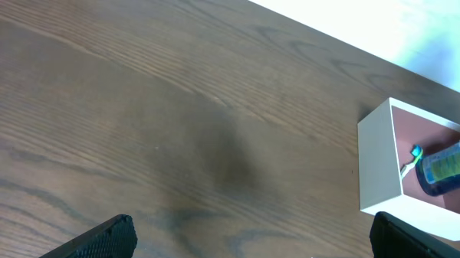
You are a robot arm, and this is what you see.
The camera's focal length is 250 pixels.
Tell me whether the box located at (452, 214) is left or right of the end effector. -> right
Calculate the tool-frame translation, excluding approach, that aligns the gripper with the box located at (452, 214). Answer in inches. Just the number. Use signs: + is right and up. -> (11.9, -7.5)
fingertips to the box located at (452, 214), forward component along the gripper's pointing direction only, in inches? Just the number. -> 8.1
